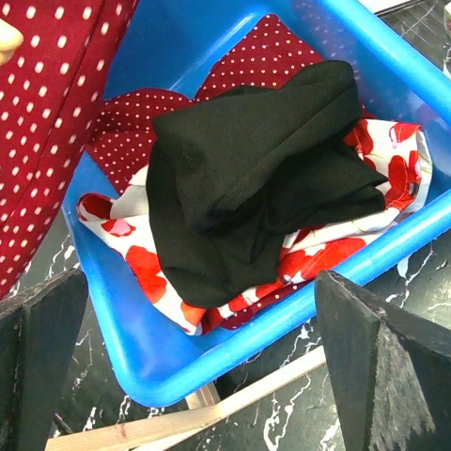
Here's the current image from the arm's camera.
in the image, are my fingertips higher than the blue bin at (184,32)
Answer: No.
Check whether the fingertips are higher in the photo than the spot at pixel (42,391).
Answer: Yes.
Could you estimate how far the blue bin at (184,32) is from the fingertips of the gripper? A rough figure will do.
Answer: 41 cm.
